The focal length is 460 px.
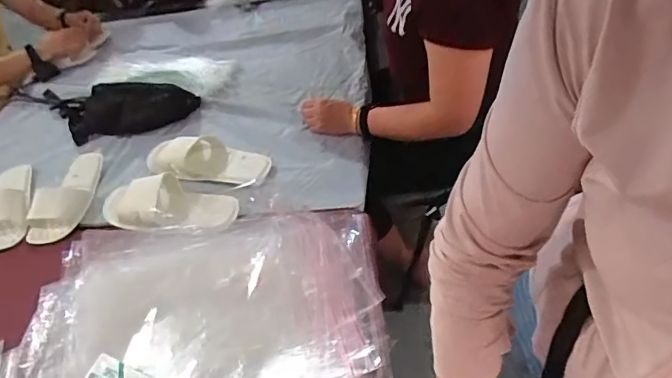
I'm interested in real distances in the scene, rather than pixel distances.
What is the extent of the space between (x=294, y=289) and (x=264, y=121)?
1.524 feet

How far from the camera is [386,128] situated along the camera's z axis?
0.903m

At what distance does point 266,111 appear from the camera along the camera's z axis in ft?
3.435

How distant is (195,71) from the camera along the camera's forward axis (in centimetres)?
112.2

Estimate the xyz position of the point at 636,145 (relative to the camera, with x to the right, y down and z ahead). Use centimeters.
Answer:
(14.5, -2.1, 22.4)

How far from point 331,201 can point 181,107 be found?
1.511 ft

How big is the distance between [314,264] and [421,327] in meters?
0.752

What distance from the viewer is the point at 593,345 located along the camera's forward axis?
14.26 inches

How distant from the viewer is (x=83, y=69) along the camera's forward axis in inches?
46.33

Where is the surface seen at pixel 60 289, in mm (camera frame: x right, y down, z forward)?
(-446, 162, 749)

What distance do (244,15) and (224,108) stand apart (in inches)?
15.99

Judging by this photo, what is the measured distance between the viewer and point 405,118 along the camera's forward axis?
874mm

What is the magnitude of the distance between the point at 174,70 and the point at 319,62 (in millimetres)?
352

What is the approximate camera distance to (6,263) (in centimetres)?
83.1

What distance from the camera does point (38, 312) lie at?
726 millimetres

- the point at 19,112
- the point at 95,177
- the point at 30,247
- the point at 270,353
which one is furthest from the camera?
the point at 19,112

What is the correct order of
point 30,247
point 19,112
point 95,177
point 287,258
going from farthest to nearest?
point 19,112
point 95,177
point 30,247
point 287,258

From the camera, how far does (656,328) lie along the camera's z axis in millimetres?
261

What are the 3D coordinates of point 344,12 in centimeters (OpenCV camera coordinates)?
(2.2, -47.5, 124.8)

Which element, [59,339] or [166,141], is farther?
[166,141]

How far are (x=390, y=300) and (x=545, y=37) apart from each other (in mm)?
1304

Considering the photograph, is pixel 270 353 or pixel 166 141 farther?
pixel 166 141

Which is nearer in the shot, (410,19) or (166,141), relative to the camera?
(410,19)
